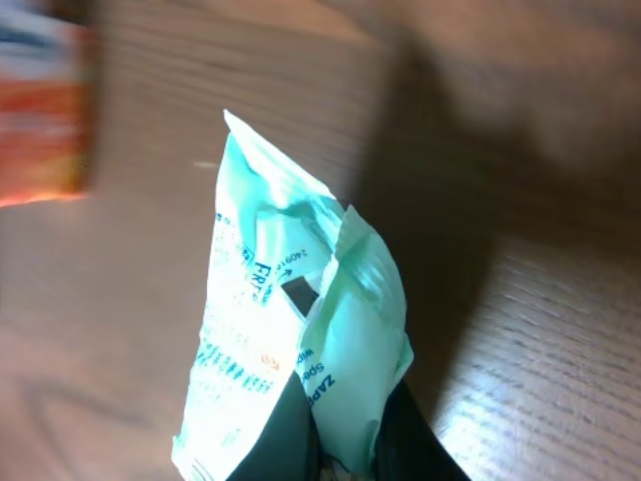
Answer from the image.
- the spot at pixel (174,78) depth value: 0.16 m
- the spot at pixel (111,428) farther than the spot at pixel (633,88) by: 0.12 m
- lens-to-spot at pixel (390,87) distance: 0.13 m
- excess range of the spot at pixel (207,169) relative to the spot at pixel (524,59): 0.06 m
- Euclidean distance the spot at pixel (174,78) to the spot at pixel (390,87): 0.09 m
